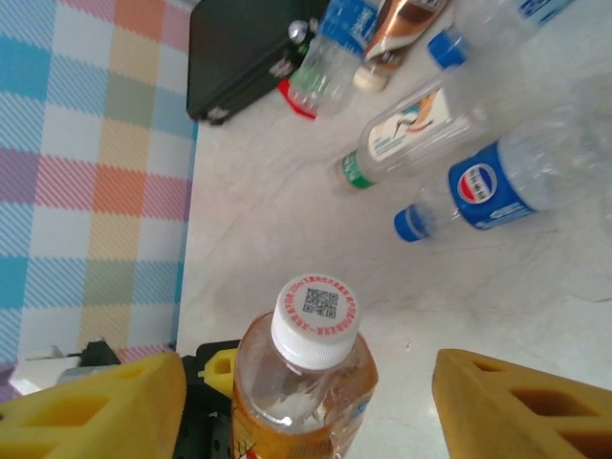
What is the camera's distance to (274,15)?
44.5cm

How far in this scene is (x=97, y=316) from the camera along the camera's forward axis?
27.13 inches

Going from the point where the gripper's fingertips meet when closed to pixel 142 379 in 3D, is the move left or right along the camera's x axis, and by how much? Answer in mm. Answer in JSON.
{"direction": "left", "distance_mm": 33}

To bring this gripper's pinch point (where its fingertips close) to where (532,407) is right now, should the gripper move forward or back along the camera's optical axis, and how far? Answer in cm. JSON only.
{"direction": "back", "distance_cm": 2.2}

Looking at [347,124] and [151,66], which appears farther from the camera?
[151,66]

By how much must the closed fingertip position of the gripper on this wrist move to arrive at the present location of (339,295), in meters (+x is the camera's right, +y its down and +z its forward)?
(0.012, -0.013, 0.037)

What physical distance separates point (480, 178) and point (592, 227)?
83 mm

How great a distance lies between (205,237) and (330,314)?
58.6 cm

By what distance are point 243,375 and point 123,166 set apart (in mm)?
670

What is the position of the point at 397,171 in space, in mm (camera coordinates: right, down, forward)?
(83, -51, 324)

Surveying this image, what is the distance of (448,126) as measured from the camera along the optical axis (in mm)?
274

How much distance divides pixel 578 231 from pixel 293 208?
0.314 meters

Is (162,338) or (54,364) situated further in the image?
(162,338)

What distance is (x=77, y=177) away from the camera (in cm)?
65.8

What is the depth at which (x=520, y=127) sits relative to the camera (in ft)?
0.818

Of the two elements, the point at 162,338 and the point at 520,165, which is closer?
the point at 520,165

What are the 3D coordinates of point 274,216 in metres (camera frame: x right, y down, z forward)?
(-0.037, -0.020, 0.524)

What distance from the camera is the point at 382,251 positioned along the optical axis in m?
0.382

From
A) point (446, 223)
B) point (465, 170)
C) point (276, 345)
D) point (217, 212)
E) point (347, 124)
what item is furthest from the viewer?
point (217, 212)

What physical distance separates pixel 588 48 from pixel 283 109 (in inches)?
13.96

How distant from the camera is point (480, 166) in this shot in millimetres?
255

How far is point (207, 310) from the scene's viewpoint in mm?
648

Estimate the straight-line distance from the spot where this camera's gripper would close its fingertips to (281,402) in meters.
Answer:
0.051

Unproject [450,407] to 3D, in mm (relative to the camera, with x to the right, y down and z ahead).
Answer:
(33, 40, 83)

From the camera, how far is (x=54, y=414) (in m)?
0.067

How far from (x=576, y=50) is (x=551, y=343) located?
21.1 cm

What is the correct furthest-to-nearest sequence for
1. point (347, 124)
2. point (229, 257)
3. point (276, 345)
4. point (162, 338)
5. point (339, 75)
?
1. point (162, 338)
2. point (229, 257)
3. point (347, 124)
4. point (339, 75)
5. point (276, 345)
